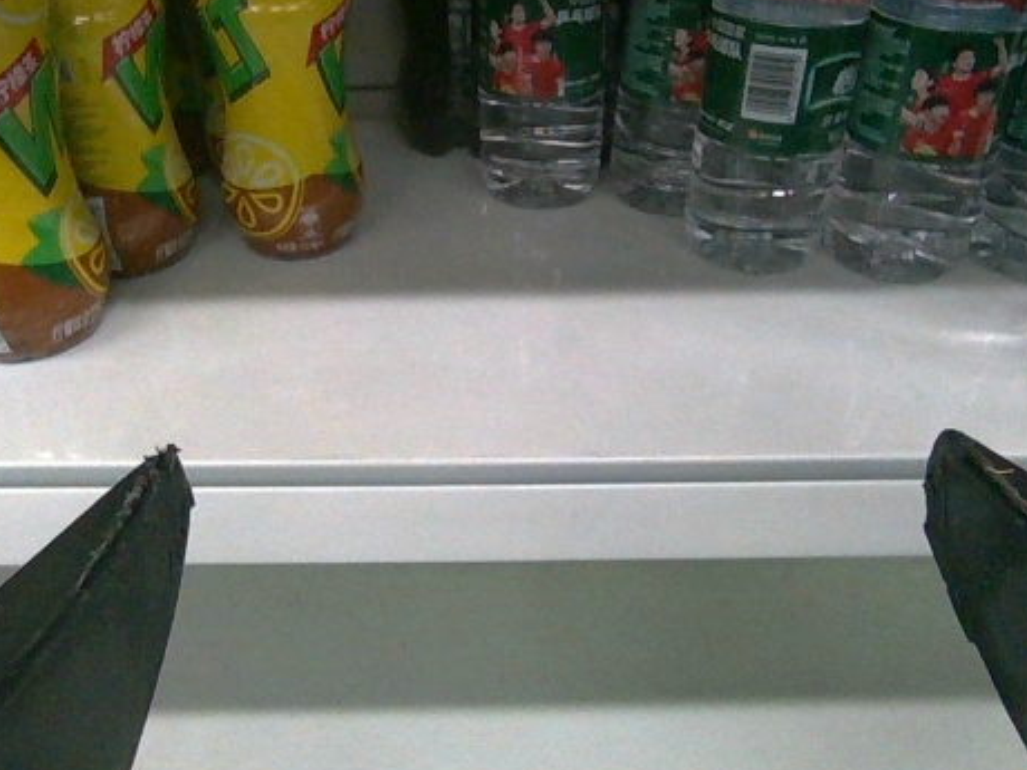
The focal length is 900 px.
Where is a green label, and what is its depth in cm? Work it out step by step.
Pixel: (775, 79)
Edges: (706, 80), (848, 93)
Apparent size = sqrt((848 - 706)**2 + (93 - 80)**2) = 143 px
True size ~ 5.8 cm
Depth = focal length * true size / apparent size = 900 * 5.8 / 143 = 36.5 cm
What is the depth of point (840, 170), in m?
0.400
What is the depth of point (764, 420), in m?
0.330
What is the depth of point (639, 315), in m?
0.390
